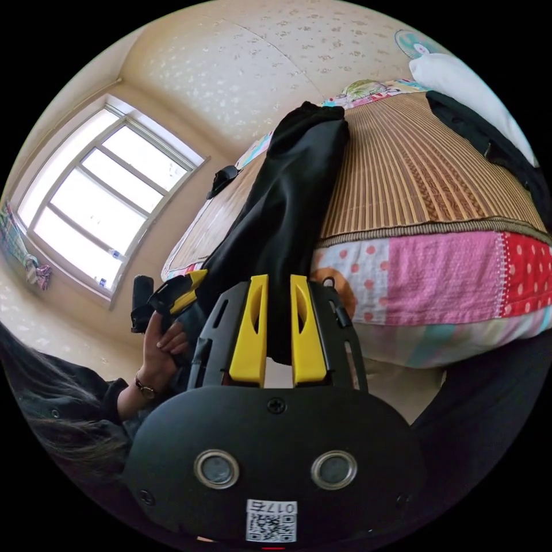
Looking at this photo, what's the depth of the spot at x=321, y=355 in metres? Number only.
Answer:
0.066
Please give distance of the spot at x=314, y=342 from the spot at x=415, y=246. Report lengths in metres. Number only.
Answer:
0.147
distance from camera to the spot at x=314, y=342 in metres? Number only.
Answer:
0.071
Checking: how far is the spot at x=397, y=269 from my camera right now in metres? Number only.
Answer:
0.135
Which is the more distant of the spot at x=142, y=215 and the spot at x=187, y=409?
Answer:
spot at x=142, y=215
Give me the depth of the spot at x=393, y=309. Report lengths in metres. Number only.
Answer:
0.138
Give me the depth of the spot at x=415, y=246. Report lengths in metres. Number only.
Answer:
0.124
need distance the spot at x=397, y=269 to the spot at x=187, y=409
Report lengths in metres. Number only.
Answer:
0.188
